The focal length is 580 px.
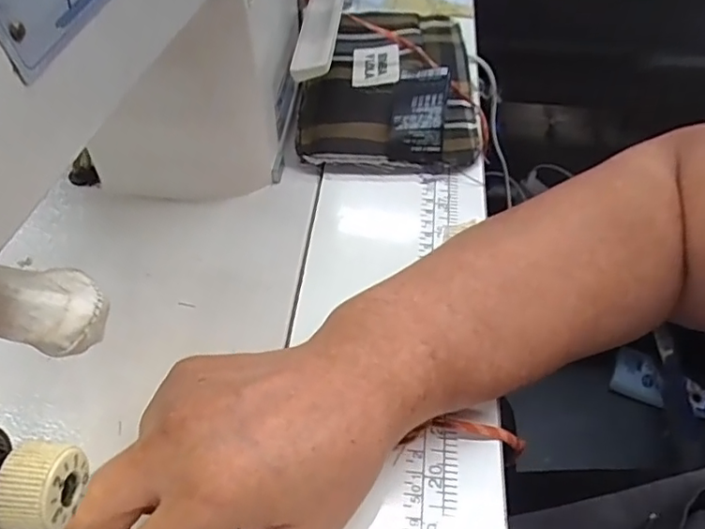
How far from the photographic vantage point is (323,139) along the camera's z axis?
0.390 meters

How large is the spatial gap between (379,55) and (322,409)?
0.316 m

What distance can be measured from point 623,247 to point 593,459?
970 millimetres

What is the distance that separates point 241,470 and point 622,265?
201 mm

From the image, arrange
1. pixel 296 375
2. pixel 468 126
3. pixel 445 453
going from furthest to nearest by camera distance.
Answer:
pixel 468 126
pixel 445 453
pixel 296 375

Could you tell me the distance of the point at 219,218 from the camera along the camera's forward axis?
36.1 centimetres

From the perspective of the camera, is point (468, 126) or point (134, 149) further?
point (468, 126)

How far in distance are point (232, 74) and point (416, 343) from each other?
0.184 meters

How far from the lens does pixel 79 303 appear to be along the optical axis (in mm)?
149

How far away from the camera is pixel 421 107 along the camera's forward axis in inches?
15.41

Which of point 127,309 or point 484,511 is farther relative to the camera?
point 127,309

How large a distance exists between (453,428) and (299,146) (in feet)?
0.717

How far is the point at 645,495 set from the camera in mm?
399

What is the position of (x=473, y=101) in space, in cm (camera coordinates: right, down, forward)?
(9.2, -12.3, 44.0)

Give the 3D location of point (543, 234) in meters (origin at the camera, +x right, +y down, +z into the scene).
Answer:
(0.091, -0.014, 0.276)

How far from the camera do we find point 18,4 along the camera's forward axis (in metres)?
0.139

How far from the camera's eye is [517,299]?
25.9 centimetres

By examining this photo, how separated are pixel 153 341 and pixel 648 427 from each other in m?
1.068

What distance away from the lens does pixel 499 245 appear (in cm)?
27.6

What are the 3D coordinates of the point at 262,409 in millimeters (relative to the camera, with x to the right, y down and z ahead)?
(-33, 53, 212)

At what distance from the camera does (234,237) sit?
35.1 centimetres

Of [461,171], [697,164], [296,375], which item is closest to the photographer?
[296,375]

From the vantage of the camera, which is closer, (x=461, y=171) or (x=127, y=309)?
(x=127, y=309)
